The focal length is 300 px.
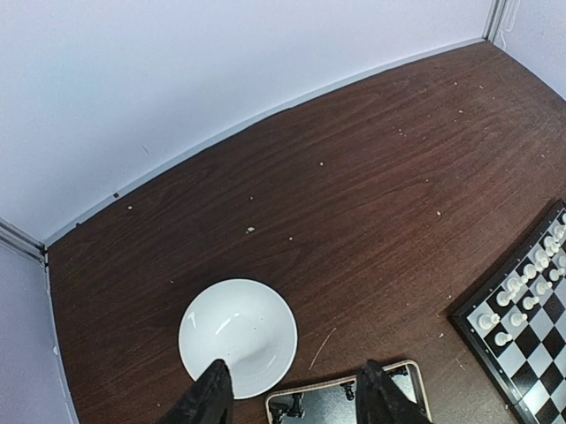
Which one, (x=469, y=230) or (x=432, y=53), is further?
(x=432, y=53)

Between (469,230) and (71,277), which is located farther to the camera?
(71,277)

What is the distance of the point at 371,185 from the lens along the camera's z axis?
15.67 inches

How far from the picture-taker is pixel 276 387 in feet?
0.969

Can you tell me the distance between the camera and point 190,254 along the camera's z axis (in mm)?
384

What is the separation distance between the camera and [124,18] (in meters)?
0.267

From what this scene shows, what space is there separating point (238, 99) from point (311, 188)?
0.650 ft

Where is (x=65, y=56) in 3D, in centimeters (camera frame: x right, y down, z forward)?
(-28.0, -20.4, 25.9)

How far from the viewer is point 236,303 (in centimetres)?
30.4

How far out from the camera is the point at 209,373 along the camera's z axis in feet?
0.263

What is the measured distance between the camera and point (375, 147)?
0.428 m

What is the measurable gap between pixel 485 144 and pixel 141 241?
0.565 meters

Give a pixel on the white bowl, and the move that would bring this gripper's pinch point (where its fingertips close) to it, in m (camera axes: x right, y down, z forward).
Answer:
(237,336), offset (-0.061, 0.076, 0.221)

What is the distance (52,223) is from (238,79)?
0.423 m

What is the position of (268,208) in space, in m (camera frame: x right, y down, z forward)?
(-0.030, -0.017, 0.402)

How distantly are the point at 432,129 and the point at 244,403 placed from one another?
0.474 m

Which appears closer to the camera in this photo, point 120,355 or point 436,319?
point 436,319

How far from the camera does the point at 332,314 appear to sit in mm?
327
